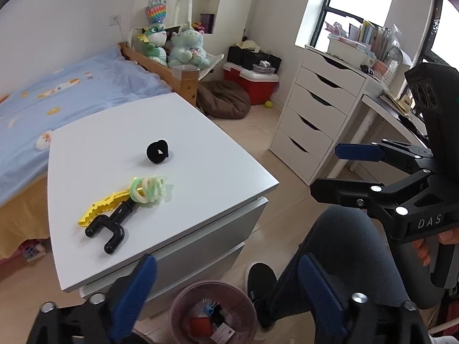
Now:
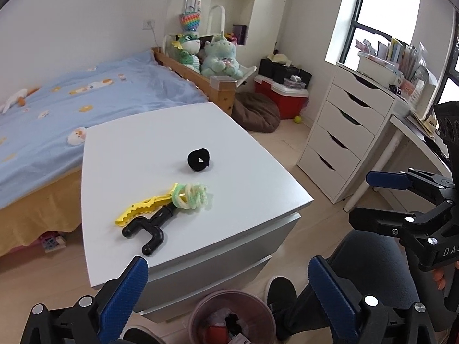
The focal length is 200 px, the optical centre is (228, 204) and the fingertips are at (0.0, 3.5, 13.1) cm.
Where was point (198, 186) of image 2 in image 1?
[154, 178]
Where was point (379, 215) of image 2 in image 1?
[342, 186]
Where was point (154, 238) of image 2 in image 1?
[115, 235]
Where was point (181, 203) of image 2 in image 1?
[138, 198]
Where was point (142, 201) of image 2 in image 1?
[102, 199]
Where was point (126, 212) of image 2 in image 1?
[88, 211]
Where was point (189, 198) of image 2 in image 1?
[147, 192]
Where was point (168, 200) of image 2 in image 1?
[127, 195]
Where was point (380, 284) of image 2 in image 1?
[359, 265]
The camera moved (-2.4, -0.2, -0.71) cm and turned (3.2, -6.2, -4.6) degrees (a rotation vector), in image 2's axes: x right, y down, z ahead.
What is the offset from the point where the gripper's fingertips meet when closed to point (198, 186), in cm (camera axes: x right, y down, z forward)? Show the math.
Same point in image 1: (154, 178)
Lens distortion: too large to triangulate
Estimated depth ≈ 25.2 cm
Right of the camera ≈ -3.9 cm
Down from the camera ≈ -2.4 cm
From the fingertips = (right, down, depth) - fingertips = (-3.9, -2.4, 25.2) - (0.0, 3.5, 13.1) = (-3.9, -5.9, 12.1) cm
Between the fingers? no
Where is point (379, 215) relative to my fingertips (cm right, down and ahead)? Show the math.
Same point in image 1: (342, 186)
Lens distortion: too large to triangulate
Estimated depth ≈ 11.1 cm
Right of the camera ≈ 10.6 cm
Down from the camera ≈ 0.8 cm
From the fingertips = (right, down, depth) - fingertips = (10.6, 0.8, 11.1) - (0.0, 3.5, 13.1) = (10.6, -2.7, -2.0) cm
Between the fingers? no
